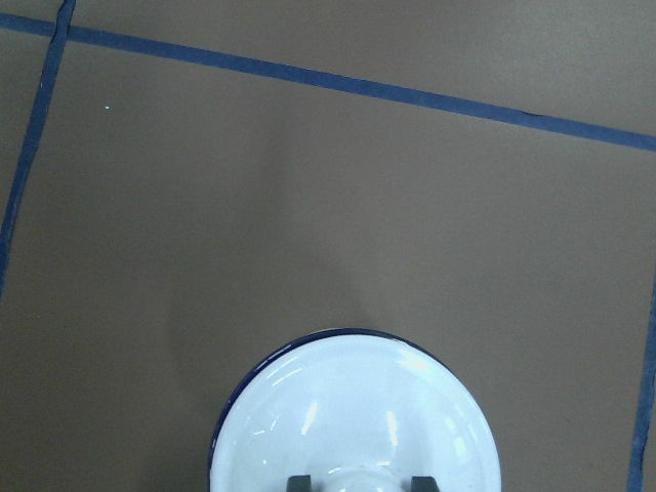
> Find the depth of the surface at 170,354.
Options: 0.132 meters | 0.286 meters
0.286 meters
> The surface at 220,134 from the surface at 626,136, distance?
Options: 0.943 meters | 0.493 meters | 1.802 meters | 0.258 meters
0.258 meters
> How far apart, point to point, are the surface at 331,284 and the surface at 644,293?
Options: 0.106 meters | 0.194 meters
0.194 meters
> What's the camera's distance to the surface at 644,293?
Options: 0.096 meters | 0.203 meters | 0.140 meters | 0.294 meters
0.294 meters
